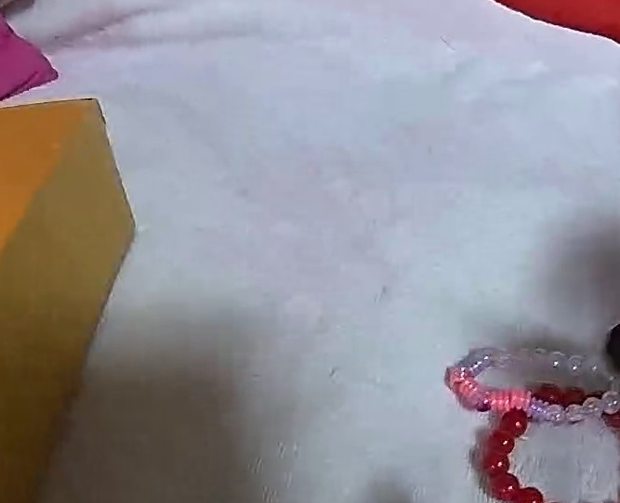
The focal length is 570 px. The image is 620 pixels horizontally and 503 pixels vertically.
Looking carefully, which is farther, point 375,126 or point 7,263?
point 375,126

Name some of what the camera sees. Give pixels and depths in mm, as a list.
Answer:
- white fleecy blanket (327,135): 305 mm

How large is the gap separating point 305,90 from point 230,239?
0.154m

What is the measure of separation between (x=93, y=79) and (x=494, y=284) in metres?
0.324

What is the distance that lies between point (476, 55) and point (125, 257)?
326mm

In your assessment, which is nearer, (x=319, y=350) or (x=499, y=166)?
(x=319, y=350)

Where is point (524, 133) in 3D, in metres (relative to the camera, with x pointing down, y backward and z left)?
(-0.075, -0.320, -0.125)

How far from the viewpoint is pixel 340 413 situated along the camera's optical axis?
0.178 m

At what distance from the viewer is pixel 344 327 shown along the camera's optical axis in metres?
0.204

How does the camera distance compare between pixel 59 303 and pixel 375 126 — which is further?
pixel 375 126

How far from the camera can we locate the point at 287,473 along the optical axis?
0.526ft

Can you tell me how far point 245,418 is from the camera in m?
0.175

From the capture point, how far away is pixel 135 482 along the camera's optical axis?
15.6 cm

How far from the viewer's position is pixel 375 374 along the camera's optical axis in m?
0.190

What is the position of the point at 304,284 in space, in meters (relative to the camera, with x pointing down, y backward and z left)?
(0.013, -0.219, 0.002)

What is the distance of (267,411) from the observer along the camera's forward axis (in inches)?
6.95

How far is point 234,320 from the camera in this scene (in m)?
0.204

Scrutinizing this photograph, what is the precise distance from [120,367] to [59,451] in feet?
0.120
